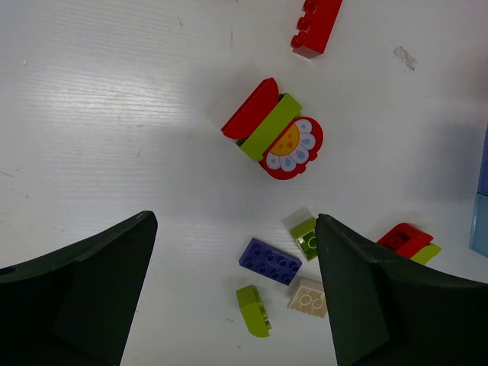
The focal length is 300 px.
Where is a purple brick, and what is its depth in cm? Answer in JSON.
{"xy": [261, 258], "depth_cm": 31.8}
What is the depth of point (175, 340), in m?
0.34
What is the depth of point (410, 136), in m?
0.32
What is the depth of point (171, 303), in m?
0.33
